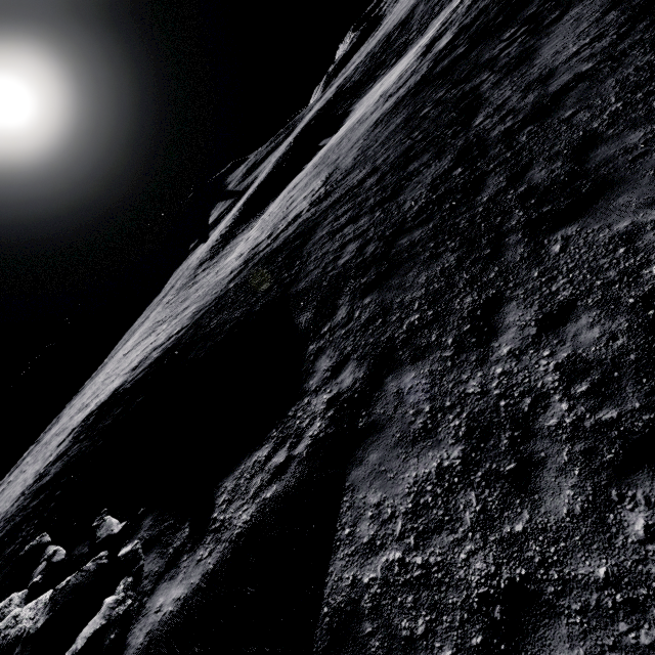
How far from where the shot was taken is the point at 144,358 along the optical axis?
52.1 feet

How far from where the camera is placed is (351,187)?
536 inches

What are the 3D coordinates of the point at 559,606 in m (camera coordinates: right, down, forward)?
(2.22, 2.67, 3.14)

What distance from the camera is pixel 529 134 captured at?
7.88 metres

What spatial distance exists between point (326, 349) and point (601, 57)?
970cm

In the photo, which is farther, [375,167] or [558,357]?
[375,167]

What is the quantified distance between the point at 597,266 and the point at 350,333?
4.68m

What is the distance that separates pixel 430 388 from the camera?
5.54 m

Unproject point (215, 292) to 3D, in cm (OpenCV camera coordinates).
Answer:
(-564, -178, 1648)

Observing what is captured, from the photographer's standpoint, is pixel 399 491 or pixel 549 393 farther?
pixel 399 491

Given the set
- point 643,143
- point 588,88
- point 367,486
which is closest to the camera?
point 367,486

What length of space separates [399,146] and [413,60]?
1293 centimetres

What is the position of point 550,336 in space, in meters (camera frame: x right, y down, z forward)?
(3.24, 0.13, 4.76)

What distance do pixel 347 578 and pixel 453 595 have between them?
150 centimetres

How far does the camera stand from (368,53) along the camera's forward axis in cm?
4875

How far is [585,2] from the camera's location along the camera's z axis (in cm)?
1015

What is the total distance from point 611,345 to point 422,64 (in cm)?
2072

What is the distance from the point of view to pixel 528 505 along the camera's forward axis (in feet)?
12.3

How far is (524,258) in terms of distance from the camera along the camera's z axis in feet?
19.2

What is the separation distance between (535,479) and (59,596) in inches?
383

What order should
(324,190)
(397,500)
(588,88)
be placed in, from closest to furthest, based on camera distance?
(397,500), (588,88), (324,190)

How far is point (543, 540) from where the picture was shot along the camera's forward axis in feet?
11.4

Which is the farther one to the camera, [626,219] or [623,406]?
[626,219]
